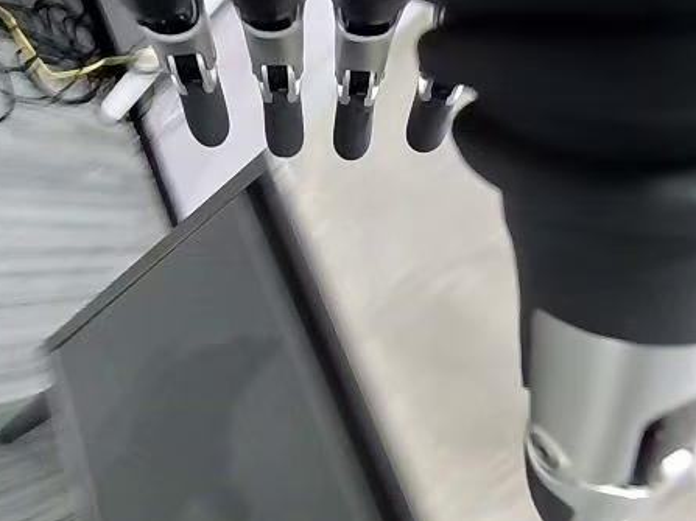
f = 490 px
Of pixel [288, 299] and pixel [632, 10], which is a longer way from the camera?
Answer: Pixel [288, 299]
Say the depth of pixel [404, 372].
Answer: Approximately 13.5 inches
Which one is closer up, pixel [315, 436] or pixel [172, 444]?
Answer: Pixel [315, 436]
Give me the direct distance from pixel [632, 10] to pixel [288, 299].
Answer: Approximately 14.0 inches
Find the depth of pixel [673, 493].
Answer: Approximately 10.5 inches
For this image, is pixel [89, 411] less than 11 inches away from the camera? (yes/no)
Answer: No
If you measured straight from pixel [89, 411] to pixel [315, 436] with a ruler, what would you get?
Answer: Approximately 11.6 inches
